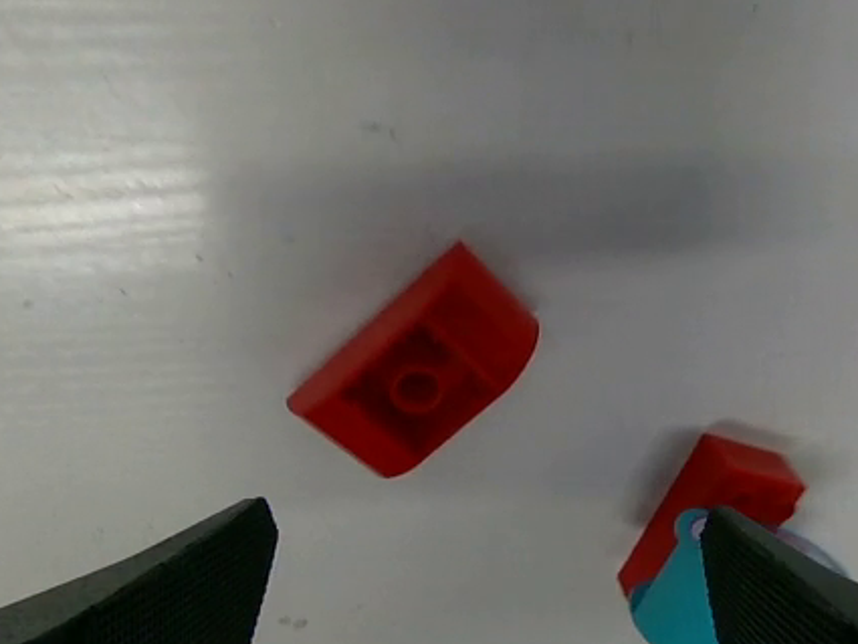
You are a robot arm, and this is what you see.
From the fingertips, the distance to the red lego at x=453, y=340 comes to 5.6cm.
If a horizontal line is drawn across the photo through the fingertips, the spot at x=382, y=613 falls below it.
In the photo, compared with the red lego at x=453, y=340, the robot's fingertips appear lower.
